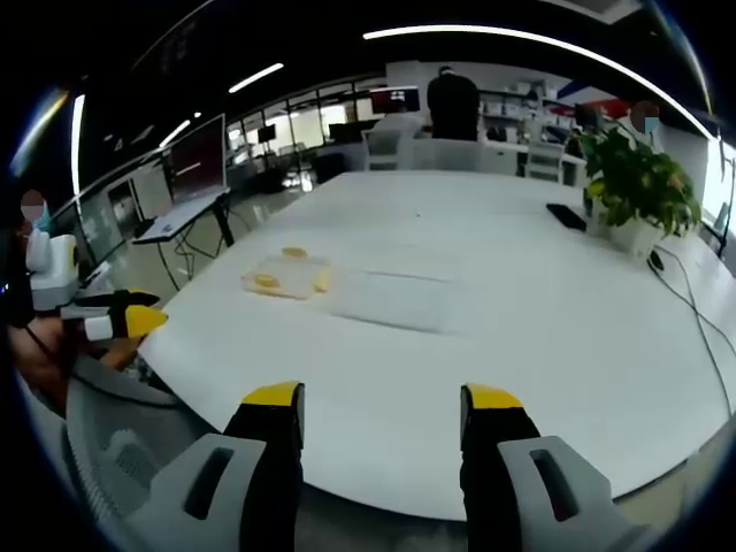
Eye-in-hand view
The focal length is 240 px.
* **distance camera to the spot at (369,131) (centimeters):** 230
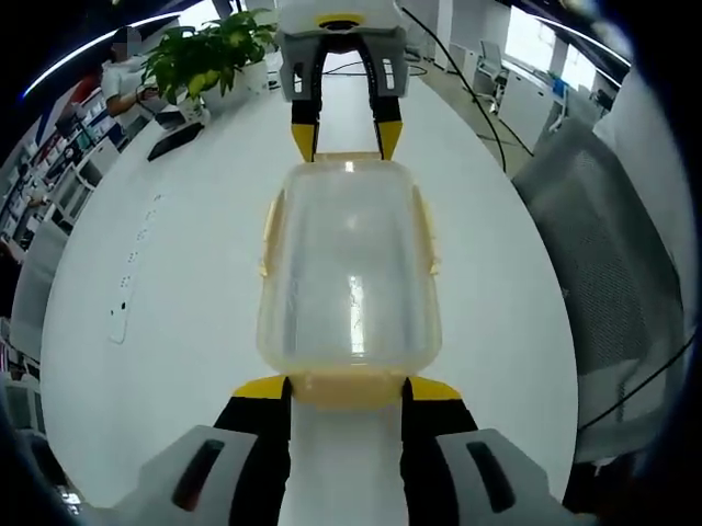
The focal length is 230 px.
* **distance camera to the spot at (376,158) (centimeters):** 19
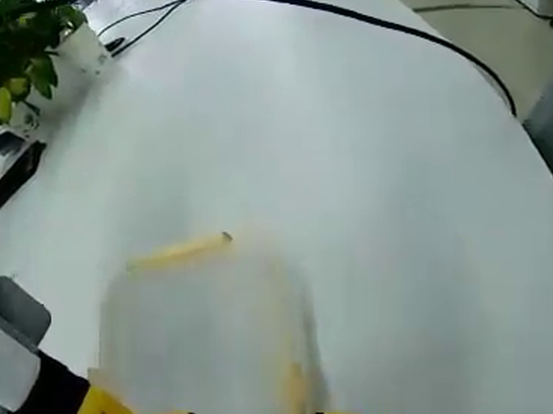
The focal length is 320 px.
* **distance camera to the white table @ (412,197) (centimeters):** 20
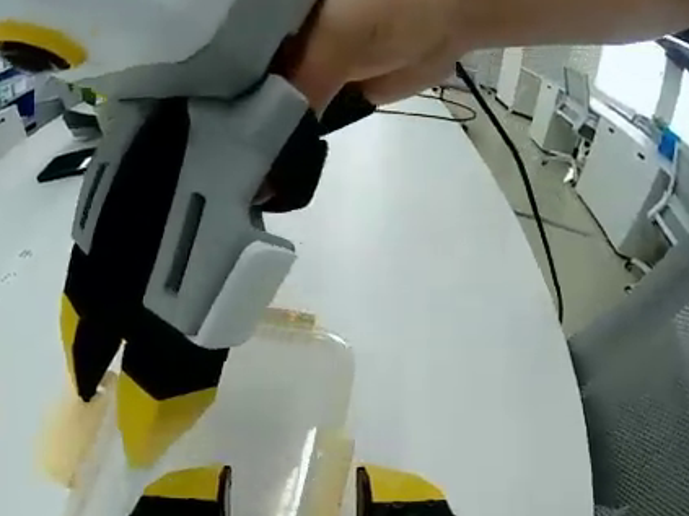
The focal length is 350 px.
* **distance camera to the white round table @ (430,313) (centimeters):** 28
